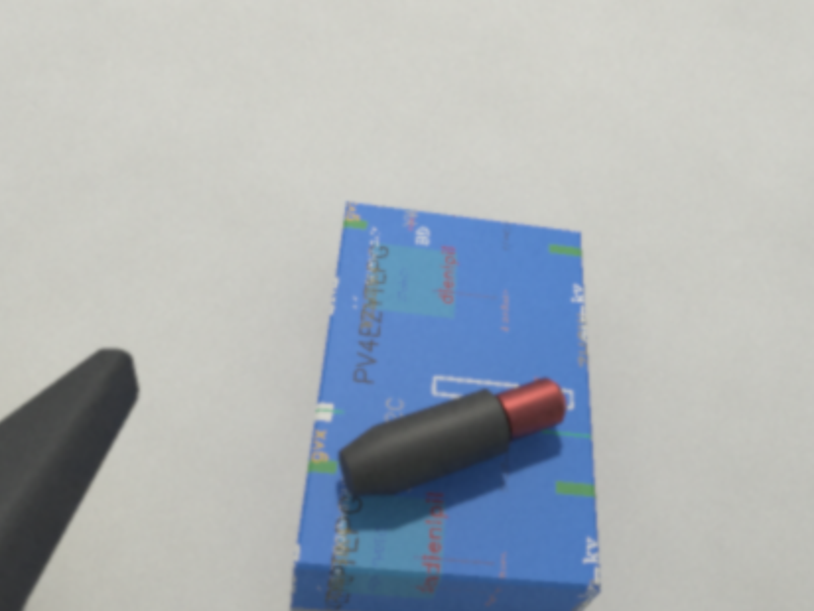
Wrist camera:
1. Looking at the wrist feed, should the fingers be moved up or down to point at the plug near (448, 438)?
Down.
2. how far do the fingers have to go forward to get to the box near (428, 347)
About 2.5in.
3. Tell me the gap between the fingertips and the spot at pixel (257, 334).
About 4.6in.
4. can u tell if the plug near (448, 438) is left or right of gripper
Left.
5. What's the approach-axis offset to the plug near (448, 438) from the fingertips?
About 1.4in.
